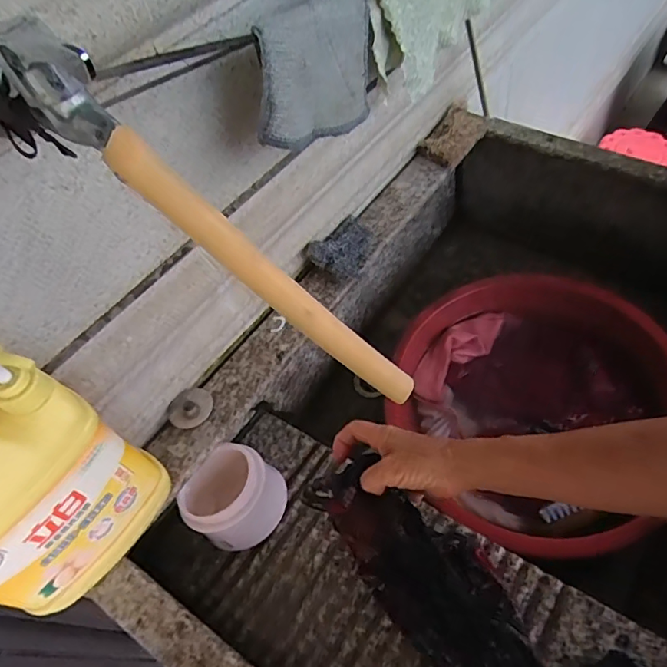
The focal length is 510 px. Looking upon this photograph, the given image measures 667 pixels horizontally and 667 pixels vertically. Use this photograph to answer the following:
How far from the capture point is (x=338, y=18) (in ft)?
1.40

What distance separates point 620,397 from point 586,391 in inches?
1.66

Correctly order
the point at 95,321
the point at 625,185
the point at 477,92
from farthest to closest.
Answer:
the point at 477,92 → the point at 625,185 → the point at 95,321

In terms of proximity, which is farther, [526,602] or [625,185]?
[625,185]

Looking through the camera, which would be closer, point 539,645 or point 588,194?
point 539,645

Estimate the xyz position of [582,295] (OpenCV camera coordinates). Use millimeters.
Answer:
(344, -52, 659)

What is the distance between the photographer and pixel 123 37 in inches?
14.07

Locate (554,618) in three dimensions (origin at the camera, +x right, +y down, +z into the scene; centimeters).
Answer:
(20.0, 25.7, 42.9)

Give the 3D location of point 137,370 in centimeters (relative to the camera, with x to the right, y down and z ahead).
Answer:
(-17.9, 3.6, 50.6)

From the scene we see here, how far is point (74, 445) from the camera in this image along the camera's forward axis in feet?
1.28

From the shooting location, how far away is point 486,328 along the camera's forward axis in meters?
0.70

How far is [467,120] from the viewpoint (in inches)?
28.65

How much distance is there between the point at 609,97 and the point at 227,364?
2.11m

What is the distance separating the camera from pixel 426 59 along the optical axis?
1.808 feet

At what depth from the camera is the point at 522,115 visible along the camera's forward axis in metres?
2.03

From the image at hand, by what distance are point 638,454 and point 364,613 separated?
308 millimetres

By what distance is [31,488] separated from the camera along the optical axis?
0.37 meters

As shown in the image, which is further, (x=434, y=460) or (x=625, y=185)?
(x=625, y=185)

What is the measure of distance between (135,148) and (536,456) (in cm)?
33.5

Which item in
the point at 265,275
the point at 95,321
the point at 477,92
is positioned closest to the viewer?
the point at 265,275

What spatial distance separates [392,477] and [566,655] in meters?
0.22

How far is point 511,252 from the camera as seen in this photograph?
87.6cm

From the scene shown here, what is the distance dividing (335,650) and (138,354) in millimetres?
334
